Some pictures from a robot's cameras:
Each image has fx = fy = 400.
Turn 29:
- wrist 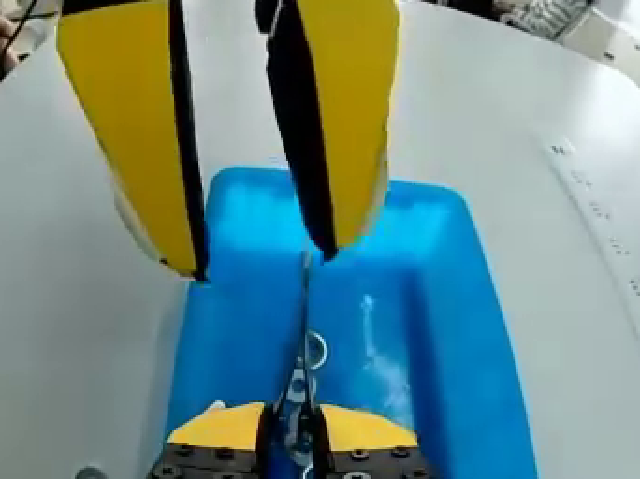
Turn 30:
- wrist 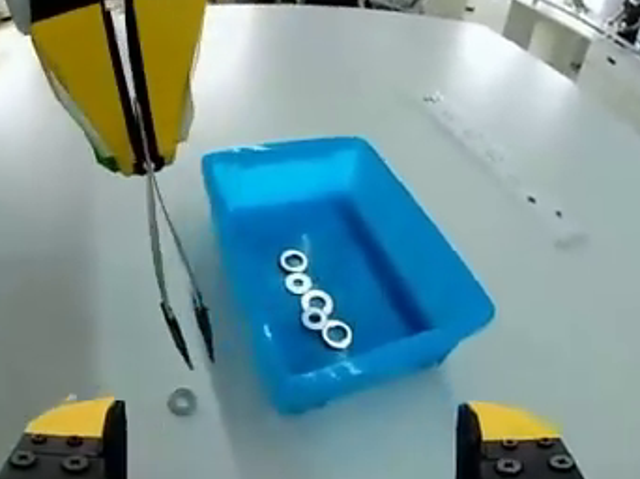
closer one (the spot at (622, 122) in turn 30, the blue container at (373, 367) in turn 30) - The blue container at (373, 367) in turn 30
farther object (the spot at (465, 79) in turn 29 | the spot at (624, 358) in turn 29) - The spot at (465, 79) in turn 29
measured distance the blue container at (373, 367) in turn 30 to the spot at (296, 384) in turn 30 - 0.034m
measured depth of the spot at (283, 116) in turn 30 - 0.396m
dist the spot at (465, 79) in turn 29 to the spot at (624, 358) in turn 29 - 0.348m
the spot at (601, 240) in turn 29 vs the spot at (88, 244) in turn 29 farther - The spot at (601, 240) in turn 29
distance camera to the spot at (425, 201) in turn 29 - 0.191m
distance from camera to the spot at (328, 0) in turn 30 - 2.146m
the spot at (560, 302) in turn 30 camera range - 0.274m
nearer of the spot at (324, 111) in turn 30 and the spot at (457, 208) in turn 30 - The spot at (457, 208) in turn 30
